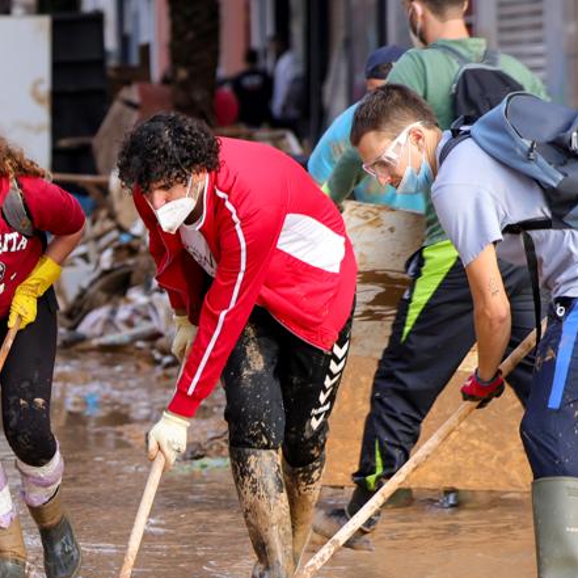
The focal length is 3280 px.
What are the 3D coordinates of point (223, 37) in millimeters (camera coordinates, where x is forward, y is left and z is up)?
(61544, 1231, 4724)

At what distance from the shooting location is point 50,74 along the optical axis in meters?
28.5

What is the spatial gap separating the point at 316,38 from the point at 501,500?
31.9 metres

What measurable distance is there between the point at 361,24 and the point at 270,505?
27.5 metres

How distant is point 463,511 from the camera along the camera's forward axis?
12.2 metres

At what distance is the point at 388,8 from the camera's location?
35175 millimetres

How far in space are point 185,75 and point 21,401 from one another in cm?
2198

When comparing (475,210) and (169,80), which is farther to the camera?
(169,80)

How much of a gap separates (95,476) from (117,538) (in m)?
2.22

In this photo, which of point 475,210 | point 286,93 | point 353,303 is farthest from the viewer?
point 286,93

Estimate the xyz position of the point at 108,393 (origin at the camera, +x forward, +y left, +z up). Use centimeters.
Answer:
(1797, 99, -58)

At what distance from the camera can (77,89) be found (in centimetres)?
3262

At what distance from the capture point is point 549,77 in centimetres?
2624

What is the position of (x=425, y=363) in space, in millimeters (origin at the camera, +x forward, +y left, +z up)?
(10841, -451, -247)

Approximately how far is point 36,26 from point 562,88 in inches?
192

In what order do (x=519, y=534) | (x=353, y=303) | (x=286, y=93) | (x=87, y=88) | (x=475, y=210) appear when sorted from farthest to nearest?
(x=286, y=93) → (x=87, y=88) → (x=519, y=534) → (x=353, y=303) → (x=475, y=210)

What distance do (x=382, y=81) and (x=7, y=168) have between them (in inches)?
133

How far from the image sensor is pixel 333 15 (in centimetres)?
4496

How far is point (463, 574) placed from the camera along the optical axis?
407 inches

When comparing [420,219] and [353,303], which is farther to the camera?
[420,219]

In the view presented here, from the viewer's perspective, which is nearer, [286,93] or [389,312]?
[389,312]

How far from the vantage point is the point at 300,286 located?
30.0 feet

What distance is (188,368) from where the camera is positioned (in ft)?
29.0
